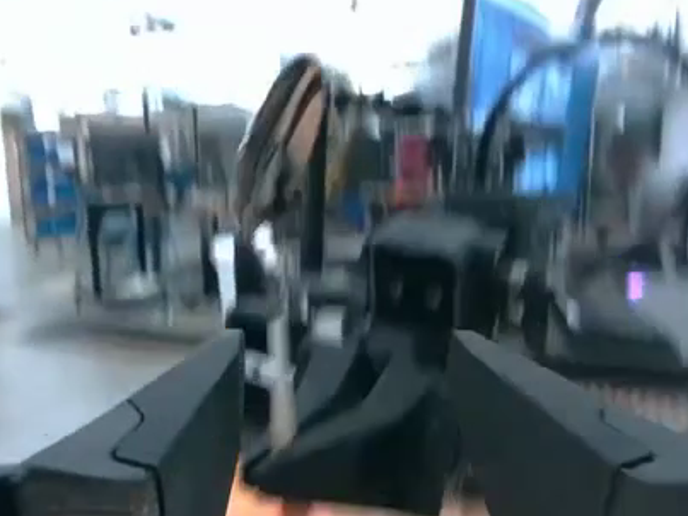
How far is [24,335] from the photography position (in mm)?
3722

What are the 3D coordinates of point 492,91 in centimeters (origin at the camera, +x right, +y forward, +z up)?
(22.8, 87.5, 25.8)

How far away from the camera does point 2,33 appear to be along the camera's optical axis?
4.363 metres

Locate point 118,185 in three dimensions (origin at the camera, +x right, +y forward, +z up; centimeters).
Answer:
(-183.2, 434.5, 59.0)

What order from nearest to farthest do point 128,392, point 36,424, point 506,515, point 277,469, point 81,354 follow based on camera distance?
point 506,515, point 277,469, point 36,424, point 128,392, point 81,354

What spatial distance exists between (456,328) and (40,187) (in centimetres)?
558.4

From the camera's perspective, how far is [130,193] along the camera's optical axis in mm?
4396

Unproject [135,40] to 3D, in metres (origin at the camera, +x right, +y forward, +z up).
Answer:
(-1.743, 4.470, 1.822)

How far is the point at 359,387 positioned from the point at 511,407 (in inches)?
6.45

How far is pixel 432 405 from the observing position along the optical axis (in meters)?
0.211

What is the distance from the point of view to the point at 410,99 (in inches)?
44.16

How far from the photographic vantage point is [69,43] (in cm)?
444.8

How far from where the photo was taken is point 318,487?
18.7 centimetres

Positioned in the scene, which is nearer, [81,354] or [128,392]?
[128,392]

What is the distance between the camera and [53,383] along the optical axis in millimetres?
2994

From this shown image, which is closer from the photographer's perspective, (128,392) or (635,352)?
(635,352)

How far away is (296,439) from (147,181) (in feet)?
15.064

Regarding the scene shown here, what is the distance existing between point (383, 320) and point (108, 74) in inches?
198.04

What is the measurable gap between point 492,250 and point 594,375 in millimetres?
780

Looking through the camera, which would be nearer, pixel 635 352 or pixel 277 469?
pixel 277 469

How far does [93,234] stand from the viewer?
4370 mm

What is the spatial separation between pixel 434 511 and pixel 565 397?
15.5cm

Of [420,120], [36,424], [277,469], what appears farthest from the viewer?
[36,424]
